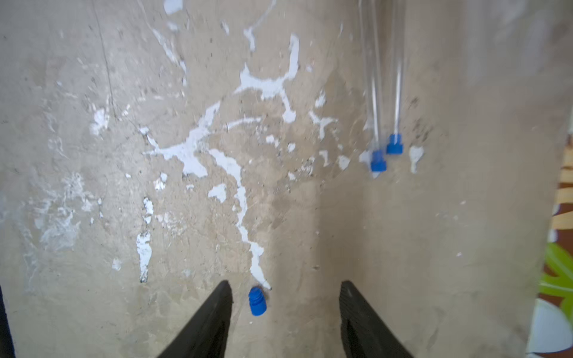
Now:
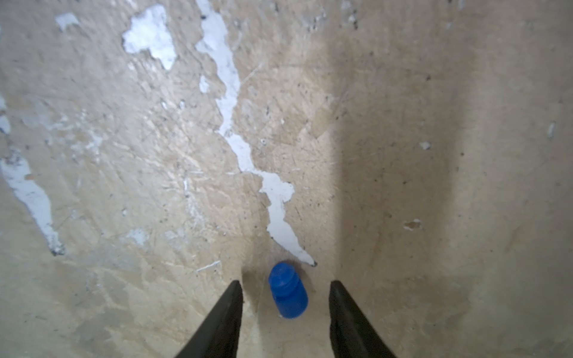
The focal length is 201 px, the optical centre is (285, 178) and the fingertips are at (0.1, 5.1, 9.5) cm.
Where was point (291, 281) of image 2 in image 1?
[259, 296]
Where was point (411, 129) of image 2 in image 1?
[311, 226]
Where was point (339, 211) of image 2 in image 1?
[283, 261]
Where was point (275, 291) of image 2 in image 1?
[251, 301]
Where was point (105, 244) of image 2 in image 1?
[169, 276]
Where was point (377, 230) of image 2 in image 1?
[300, 270]
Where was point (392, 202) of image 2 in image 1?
[306, 257]
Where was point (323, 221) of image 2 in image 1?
[276, 265]
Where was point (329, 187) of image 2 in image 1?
[279, 249]
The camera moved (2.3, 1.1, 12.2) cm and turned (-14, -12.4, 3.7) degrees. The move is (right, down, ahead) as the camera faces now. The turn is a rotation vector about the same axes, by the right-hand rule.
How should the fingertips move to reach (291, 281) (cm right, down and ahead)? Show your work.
In image 1: (259, 296)
Lens distortion: small, but non-square pixels can throw off triangulation
Estimated depth ≈ 9.3 cm
Right of the camera ≈ 0.3 cm
Down from the camera ≈ 4.5 cm
Offset = (right, down, depth) - fingertips = (0.3, 4.5, 9.3) - (0.1, 5.1, 9.5) = (0.2, -0.6, -0.2) cm
Would closing now pinch that exact spot? yes
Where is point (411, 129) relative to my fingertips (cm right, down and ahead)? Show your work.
In image 1: (311, 226)
Lens distortion: small
With the camera's turn undone = (311, 226) rotated by (14, 12.4, -3.7) degrees = (358, 174)
Parallax in x = 358 - 411 = -53 px
Pixels from centre = 358 - 285 = 73 px
Depth = (focal length × move right - pixels from centre × move ahead) / parallax = (201 × 2.3 - 73 × 12.2) / (-53) = (462.3 - 890.6) / (-53) = -428.3 / (-53) = 8.1 cm
Right of the camera ≈ 5.1 cm
Down from the camera ≈ -1.8 cm
Offset = (right, down, depth) - fingertips = (5.1, -1.8, 8.1) - (0.1, 5.1, 9.5) = (5.0, -6.9, -1.4) cm
Would closing now pinch that exact spot? no
